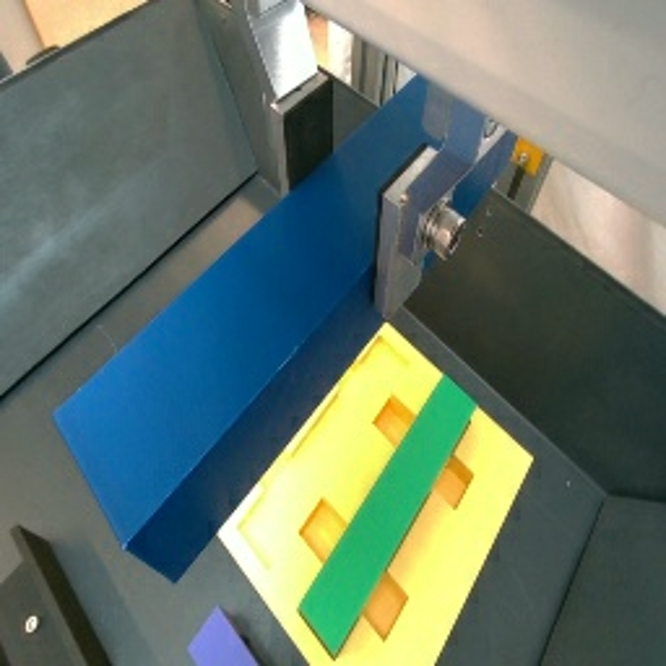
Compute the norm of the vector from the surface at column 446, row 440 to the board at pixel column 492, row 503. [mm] approximately 61 millimeters
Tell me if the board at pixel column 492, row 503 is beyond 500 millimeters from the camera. nope
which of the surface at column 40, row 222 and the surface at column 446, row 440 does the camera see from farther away the surface at column 40, row 222
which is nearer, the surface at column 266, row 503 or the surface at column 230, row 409 the surface at column 230, row 409
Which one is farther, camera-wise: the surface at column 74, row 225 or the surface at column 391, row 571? the surface at column 74, row 225
